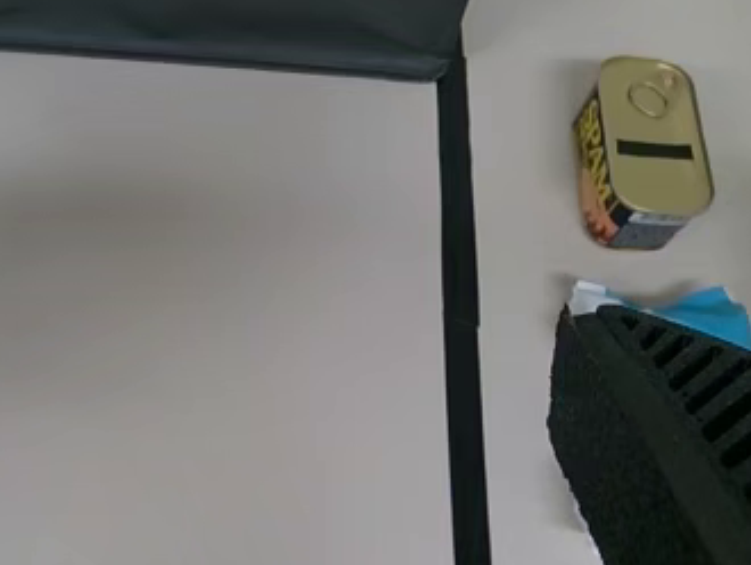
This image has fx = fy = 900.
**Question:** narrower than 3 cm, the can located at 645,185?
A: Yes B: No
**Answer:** B

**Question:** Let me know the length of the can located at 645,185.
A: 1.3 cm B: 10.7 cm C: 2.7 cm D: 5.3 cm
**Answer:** B

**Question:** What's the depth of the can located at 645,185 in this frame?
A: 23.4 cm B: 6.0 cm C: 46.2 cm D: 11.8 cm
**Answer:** C

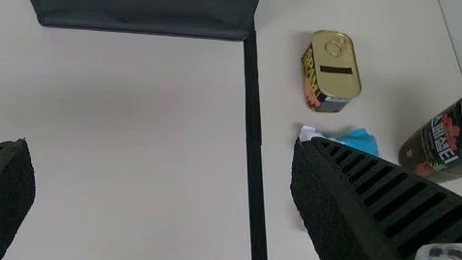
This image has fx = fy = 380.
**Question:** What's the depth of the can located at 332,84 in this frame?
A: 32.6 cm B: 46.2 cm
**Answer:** B

